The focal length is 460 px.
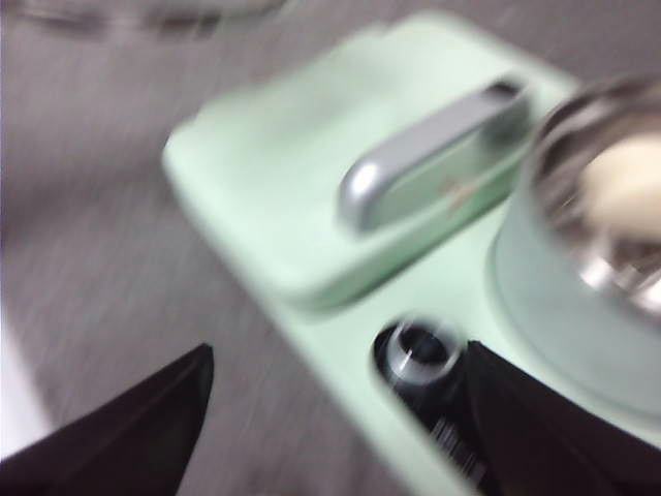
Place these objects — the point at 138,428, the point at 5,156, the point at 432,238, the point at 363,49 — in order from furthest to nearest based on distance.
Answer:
the point at 5,156
the point at 363,49
the point at 432,238
the point at 138,428

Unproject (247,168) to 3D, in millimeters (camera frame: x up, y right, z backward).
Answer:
(47, -56, -284)

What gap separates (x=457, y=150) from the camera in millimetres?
272

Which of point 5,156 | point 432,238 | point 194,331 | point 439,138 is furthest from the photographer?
point 5,156

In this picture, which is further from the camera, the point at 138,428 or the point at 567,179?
the point at 567,179

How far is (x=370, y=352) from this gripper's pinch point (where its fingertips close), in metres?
0.127

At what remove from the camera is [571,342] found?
0.205m

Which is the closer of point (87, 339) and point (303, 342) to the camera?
point (303, 342)

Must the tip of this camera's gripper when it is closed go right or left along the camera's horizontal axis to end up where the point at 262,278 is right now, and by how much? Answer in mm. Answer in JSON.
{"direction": "left", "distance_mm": 41}

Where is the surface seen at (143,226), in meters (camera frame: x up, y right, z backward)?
(0.016, -0.157, -0.375)

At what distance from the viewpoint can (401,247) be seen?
260mm

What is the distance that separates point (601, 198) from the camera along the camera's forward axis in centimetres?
23.3

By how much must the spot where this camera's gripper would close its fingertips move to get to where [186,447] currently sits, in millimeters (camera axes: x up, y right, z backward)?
(-16, -35, 18)

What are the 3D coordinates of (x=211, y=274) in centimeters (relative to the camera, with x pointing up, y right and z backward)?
(-2.1, -9.5, -34.6)

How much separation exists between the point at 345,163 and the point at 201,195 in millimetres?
88

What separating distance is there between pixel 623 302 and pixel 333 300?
0.134 m

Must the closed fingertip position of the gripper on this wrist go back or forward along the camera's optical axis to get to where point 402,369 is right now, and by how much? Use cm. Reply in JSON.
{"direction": "forward", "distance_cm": 9.8}

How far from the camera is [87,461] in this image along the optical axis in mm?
72

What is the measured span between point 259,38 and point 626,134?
41.1cm

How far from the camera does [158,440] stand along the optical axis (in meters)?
0.092

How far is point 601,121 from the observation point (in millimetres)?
241

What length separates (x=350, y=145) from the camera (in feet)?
0.953

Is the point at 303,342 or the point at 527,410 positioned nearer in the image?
the point at 527,410

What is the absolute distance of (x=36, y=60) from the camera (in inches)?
20.46

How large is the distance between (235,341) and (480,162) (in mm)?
195

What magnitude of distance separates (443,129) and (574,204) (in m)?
0.079

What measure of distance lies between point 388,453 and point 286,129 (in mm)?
201
